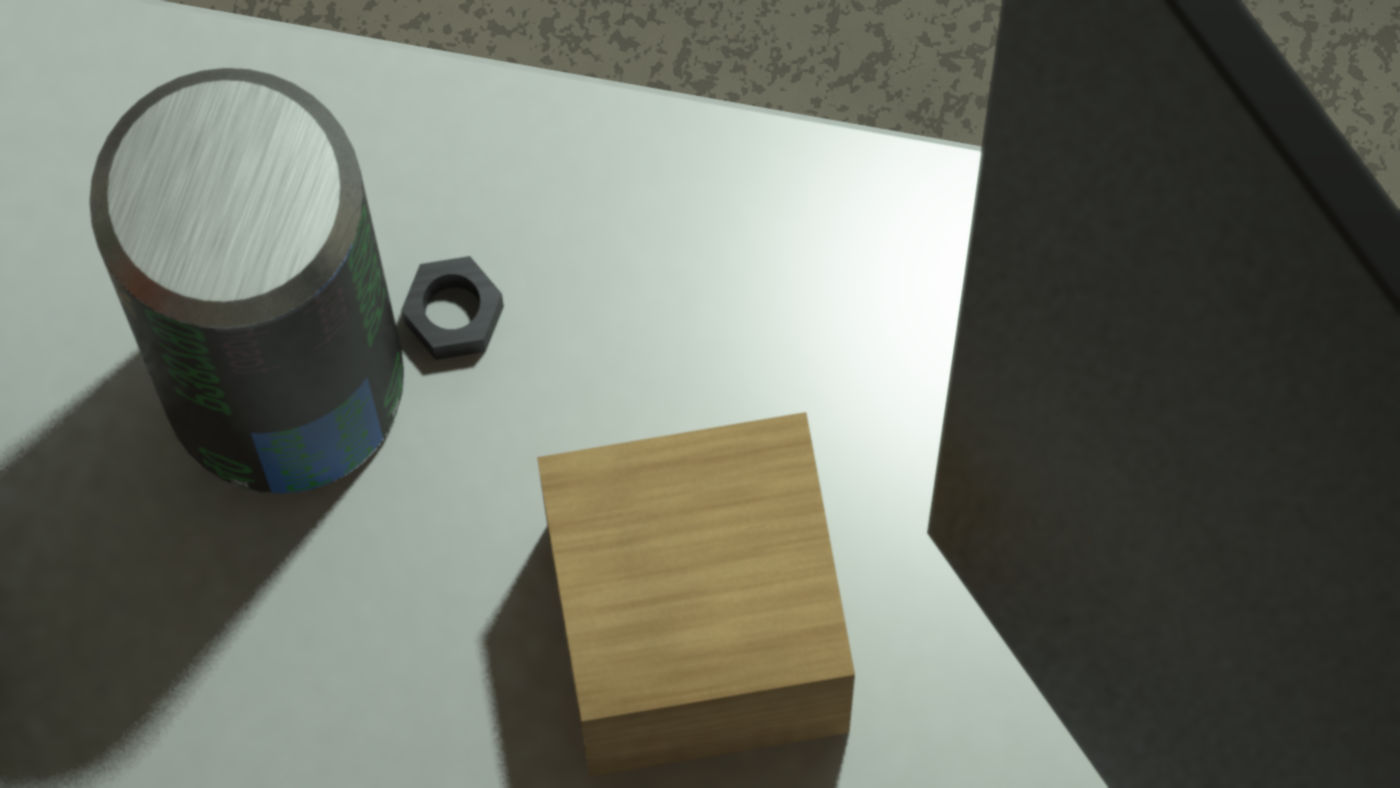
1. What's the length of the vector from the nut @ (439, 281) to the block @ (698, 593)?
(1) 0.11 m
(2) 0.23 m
(1) 0.11 m
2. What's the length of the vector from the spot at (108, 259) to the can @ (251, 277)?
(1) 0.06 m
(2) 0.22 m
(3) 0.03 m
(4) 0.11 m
(3) 0.03 m
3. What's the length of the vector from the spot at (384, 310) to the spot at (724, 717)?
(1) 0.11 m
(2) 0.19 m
(1) 0.11 m
